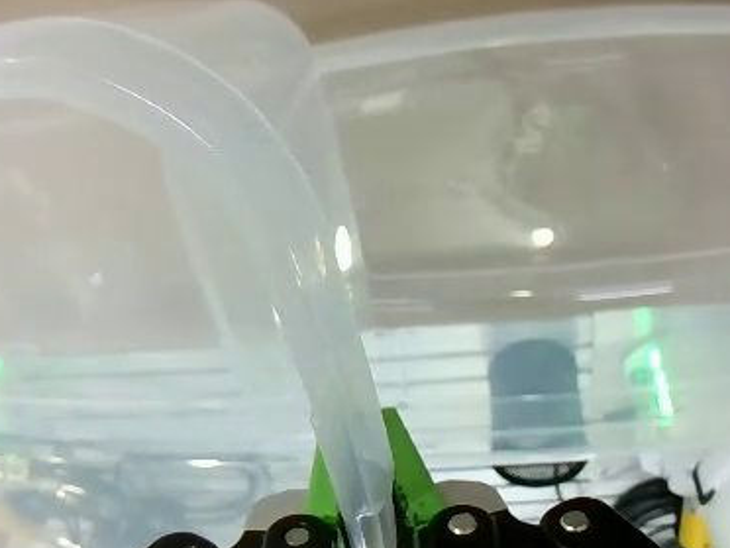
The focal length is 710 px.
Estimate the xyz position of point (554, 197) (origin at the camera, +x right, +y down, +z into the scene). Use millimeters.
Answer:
(101, -41, 369)

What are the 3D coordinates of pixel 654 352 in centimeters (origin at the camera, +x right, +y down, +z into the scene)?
(17.9, 4.8, 41.5)

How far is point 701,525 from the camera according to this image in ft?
2.02

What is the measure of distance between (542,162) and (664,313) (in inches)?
4.99

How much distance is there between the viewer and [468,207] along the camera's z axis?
37.8 centimetres

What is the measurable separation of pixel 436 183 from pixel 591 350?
0.15 meters

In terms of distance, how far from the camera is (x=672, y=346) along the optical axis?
0.41m

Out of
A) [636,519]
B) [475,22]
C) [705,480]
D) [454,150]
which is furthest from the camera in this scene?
[636,519]

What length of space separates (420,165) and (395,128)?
2.5 cm

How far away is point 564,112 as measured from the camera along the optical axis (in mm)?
341

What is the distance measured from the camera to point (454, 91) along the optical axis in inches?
13.48

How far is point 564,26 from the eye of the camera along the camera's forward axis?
0.30m

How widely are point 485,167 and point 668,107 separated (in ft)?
0.33

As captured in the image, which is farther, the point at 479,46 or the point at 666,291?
the point at 666,291

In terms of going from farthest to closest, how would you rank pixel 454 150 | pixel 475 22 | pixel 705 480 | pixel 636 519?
pixel 636 519
pixel 705 480
pixel 454 150
pixel 475 22

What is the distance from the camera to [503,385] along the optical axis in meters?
0.45

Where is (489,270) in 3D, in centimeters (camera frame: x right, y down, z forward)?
(7.0, -0.2, 39.9)

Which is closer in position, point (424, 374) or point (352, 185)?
point (352, 185)

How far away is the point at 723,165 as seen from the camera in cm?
34.5

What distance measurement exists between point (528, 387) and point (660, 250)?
124mm

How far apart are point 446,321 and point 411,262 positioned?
47 mm

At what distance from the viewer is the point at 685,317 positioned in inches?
15.77
